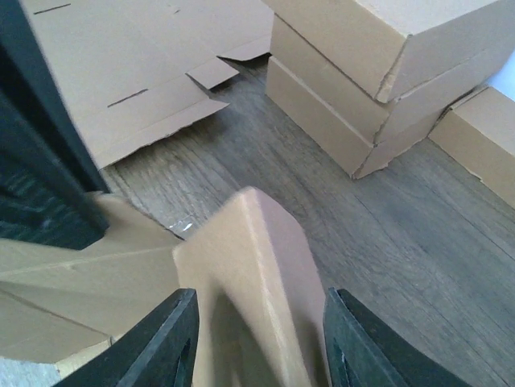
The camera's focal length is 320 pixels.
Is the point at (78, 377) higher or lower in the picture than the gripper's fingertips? The point at (78, 377) is lower in the picture.
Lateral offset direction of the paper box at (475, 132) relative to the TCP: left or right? Right, I think.
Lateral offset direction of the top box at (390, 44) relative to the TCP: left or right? Right, I think.
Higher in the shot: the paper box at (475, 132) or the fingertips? In the shot, the paper box at (475, 132) appears higher than the fingertips.
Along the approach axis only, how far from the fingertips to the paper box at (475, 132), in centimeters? I'd say 31.2 cm.
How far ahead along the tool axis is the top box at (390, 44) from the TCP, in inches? Close to 7.9 in.
